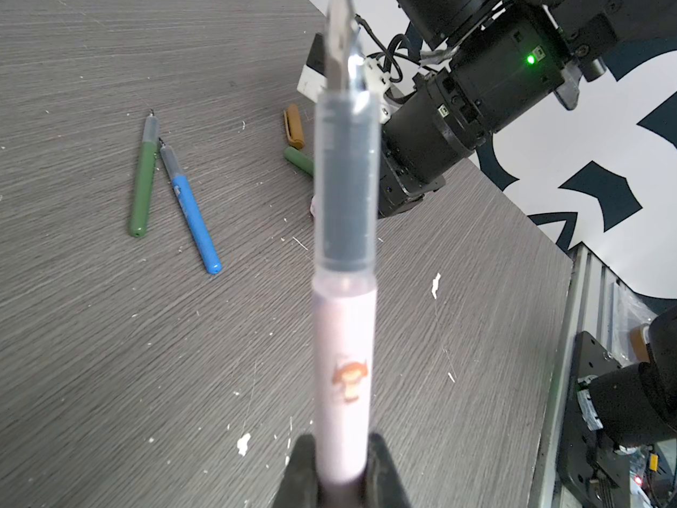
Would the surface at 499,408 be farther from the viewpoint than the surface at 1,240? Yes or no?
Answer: yes
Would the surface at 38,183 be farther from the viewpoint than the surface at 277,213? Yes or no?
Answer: no
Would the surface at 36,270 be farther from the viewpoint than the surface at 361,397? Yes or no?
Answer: yes
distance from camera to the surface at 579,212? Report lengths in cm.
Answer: 59.4 cm
